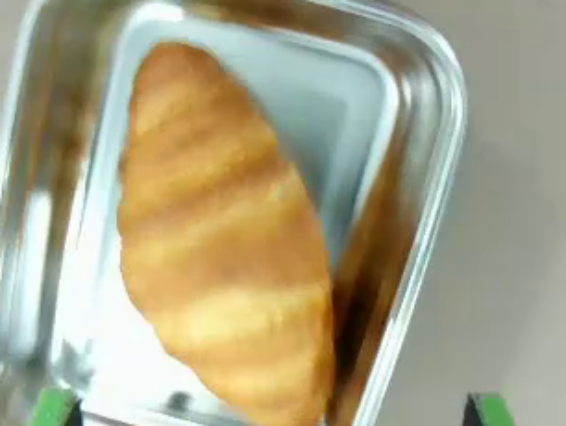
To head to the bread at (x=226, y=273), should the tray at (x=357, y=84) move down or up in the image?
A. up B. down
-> B
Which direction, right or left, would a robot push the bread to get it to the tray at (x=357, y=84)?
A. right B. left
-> A
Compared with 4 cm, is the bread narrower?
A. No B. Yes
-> A
